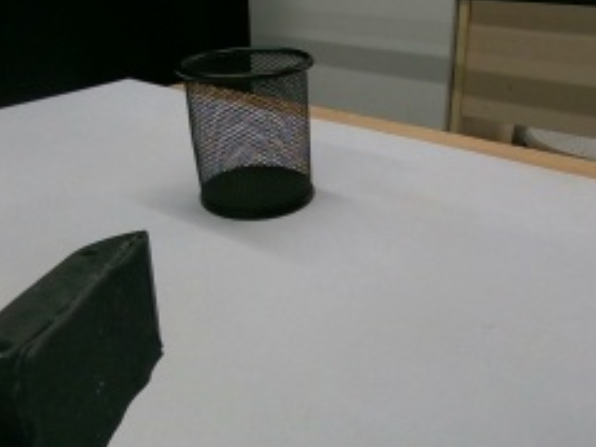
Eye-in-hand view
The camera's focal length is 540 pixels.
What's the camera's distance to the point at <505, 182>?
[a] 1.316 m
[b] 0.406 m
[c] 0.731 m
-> [b]
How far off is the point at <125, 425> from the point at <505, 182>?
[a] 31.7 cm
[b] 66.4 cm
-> [a]
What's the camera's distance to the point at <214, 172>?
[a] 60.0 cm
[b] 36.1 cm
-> [b]
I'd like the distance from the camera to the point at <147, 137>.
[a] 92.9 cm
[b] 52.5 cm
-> [b]
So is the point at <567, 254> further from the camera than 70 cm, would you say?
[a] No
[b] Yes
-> [a]
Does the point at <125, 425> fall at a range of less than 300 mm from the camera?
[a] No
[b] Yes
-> [b]
